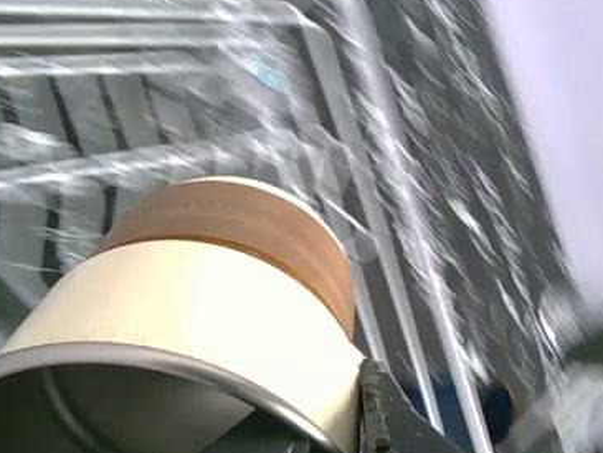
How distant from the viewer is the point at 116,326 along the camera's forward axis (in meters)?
0.093

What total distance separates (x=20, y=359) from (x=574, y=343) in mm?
303

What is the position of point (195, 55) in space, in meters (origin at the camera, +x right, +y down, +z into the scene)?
(-0.075, -0.123, 0.486)

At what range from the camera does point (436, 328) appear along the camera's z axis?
595 mm

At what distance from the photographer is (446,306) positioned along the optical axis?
61.2 centimetres

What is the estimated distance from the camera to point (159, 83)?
46.1cm

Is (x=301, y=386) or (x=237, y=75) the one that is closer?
(x=301, y=386)

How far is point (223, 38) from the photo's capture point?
507mm

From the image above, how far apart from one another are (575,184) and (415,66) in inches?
11.33

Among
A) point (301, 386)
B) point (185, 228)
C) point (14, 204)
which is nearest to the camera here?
point (301, 386)

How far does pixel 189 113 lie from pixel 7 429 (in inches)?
14.36

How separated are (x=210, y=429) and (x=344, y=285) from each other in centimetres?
4.6

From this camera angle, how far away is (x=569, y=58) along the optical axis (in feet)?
2.492

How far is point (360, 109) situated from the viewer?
59.1 cm

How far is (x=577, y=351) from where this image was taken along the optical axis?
32.9cm

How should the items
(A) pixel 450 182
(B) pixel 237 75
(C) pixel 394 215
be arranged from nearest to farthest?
1. (B) pixel 237 75
2. (C) pixel 394 215
3. (A) pixel 450 182

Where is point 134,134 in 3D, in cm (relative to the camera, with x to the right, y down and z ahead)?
(-10.9, -5.9, 44.0)

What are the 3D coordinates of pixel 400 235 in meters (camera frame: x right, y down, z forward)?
(0.091, 0.009, 0.588)

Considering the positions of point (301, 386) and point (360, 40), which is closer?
point (301, 386)

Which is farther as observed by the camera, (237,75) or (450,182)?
(450,182)

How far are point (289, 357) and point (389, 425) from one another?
0.064 feet

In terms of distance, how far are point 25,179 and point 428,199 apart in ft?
1.213

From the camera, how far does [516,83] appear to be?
2.563ft
